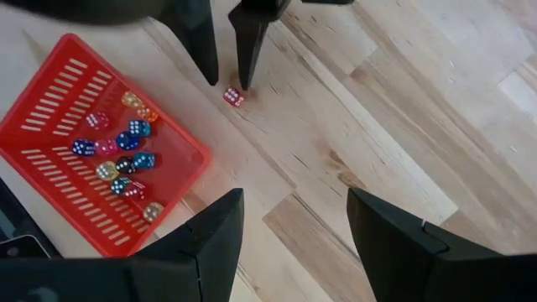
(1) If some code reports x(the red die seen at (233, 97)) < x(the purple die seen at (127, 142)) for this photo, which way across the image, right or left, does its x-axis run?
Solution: left
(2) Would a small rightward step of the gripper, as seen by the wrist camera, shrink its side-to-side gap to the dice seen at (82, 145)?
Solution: no
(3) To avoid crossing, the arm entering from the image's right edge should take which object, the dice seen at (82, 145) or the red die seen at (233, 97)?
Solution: the red die
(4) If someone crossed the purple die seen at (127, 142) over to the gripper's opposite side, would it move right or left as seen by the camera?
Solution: right
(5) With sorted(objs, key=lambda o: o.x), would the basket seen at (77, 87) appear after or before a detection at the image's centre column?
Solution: before
